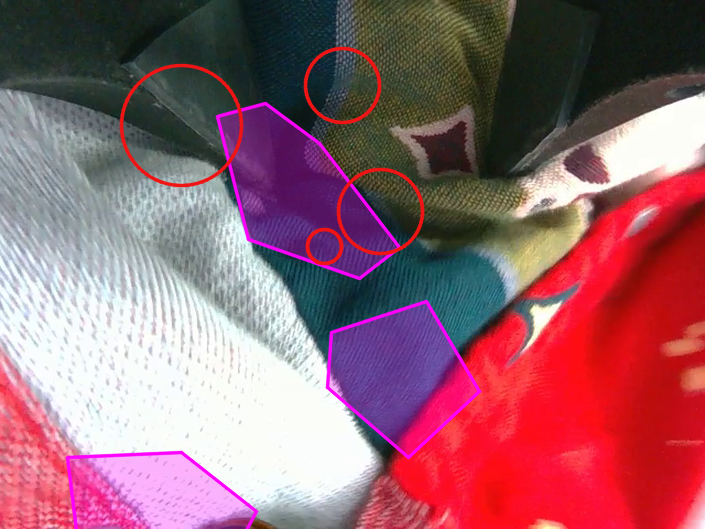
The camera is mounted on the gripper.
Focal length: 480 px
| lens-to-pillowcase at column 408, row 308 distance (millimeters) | 115 |
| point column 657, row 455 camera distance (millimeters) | 160 |
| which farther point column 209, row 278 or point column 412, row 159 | point column 412, row 159 |
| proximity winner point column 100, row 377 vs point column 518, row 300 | point column 100, row 377 |
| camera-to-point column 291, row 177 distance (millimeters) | 130 |
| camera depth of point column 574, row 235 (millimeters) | 139 |
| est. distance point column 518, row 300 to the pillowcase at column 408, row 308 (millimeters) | 38 |
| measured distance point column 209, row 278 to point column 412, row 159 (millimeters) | 61 |
